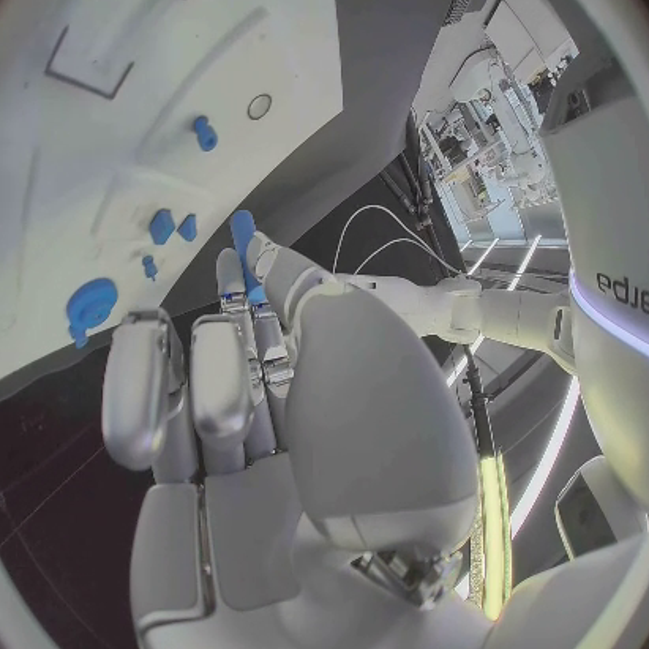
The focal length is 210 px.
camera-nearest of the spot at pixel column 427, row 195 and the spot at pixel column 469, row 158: The spot at pixel column 427, row 195.
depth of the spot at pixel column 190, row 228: 18.4 centimeters.
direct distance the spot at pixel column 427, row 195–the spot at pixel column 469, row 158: 293.0 centimeters.
